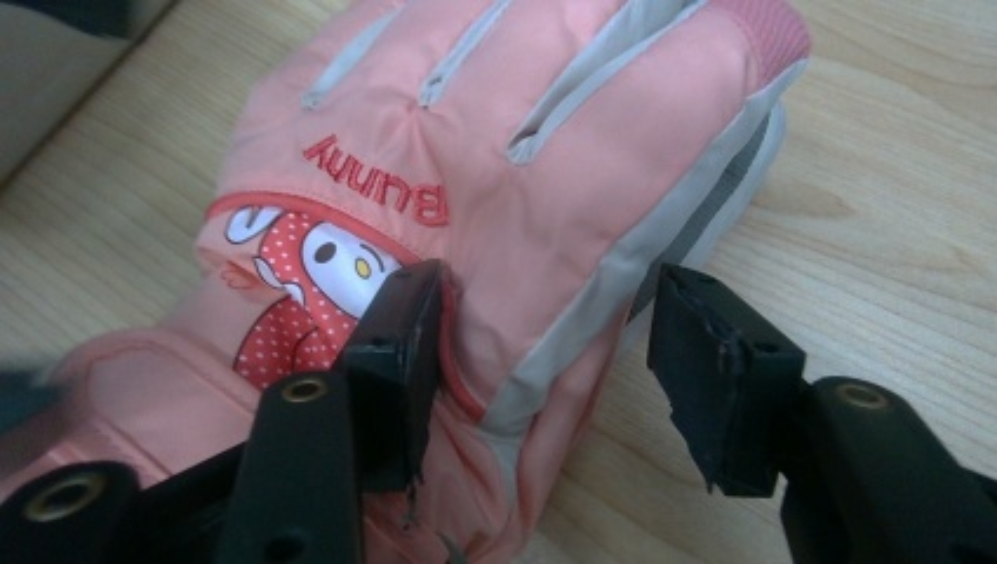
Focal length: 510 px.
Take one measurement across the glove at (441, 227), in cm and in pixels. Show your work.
Physical size ≈ 8.4 cm
Edges: (249, 102), (617, 342)
Apparent size = √((617 - 249)² + (342 - 102)²) = 439 px
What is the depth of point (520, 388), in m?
0.078
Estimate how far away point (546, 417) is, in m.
0.089
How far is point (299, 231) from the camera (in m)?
0.094
